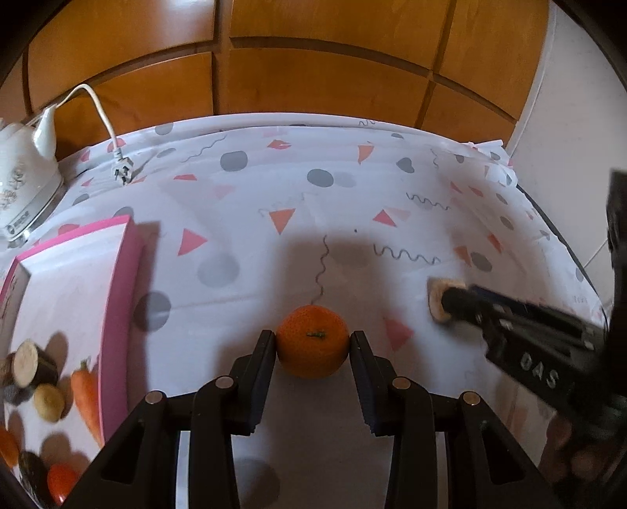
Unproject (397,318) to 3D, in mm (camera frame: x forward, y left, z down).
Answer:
(162, -62, 33)

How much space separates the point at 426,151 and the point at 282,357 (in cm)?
36.1

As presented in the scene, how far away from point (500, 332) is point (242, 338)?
13.8 cm

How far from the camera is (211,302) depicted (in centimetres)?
14.8

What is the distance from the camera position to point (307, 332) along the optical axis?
110 millimetres

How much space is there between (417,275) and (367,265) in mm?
46

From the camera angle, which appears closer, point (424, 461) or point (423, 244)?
point (424, 461)

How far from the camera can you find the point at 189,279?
0.507ft

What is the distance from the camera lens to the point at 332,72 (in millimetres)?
294

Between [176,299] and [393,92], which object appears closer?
[176,299]

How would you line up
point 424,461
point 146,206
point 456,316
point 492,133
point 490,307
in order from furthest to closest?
point 492,133 > point 146,206 > point 456,316 > point 490,307 > point 424,461

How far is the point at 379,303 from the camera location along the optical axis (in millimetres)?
168

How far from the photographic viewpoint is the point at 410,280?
0.19m

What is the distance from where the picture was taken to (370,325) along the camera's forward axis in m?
0.16

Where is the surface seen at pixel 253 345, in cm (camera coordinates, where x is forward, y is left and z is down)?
(13.5, 3.4, 4.4)

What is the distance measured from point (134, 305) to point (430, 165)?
407 millimetres

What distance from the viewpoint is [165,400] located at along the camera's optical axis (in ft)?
0.21

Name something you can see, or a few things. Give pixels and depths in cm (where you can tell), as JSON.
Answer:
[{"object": "white kettle", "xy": [23, 183]}, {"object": "pink-rimmed tray", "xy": [121, 297], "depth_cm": 11.7}, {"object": "carrot", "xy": [86, 399]}]
